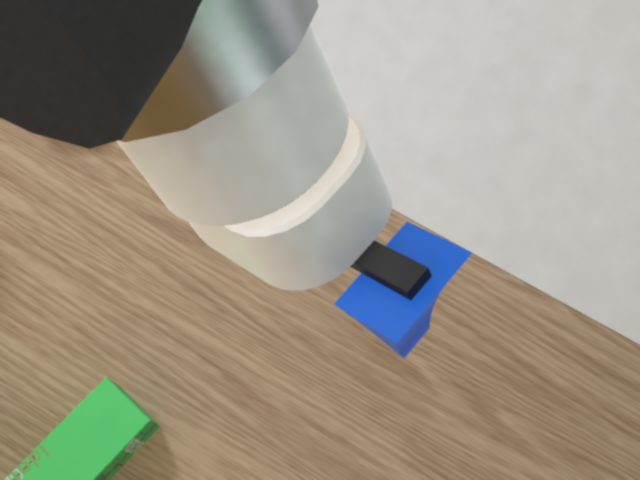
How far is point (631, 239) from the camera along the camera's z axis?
59.64 inches

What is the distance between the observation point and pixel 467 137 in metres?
1.584

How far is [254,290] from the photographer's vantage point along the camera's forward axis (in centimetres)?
62.5

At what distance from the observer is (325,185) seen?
251 millimetres

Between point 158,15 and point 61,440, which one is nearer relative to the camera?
point 158,15

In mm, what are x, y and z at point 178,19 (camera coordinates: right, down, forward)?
(-32, -49, 177)

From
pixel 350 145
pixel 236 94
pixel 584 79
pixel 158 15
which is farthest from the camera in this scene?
pixel 584 79

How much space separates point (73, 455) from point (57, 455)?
0.43 inches

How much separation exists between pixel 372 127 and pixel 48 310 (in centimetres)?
105.9

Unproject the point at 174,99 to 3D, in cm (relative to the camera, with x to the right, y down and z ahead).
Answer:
(-3.7, -3.6, 20.4)

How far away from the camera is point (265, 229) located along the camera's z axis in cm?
24.9

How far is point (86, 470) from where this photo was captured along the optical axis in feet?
1.784

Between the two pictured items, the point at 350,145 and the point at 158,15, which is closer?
the point at 158,15

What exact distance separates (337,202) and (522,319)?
404mm

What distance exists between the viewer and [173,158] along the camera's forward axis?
230 millimetres

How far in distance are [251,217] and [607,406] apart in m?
0.443

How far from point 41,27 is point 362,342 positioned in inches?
19.12

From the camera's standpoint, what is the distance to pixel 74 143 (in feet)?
0.688

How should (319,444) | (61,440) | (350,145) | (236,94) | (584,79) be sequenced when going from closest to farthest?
(236,94) → (350,145) → (61,440) → (319,444) → (584,79)

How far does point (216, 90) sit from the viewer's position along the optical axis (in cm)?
20.6

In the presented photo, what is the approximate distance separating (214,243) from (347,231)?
0.056m

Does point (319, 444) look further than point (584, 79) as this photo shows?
No

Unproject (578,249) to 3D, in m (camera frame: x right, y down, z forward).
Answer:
(0.491, 0.018, 1.508)
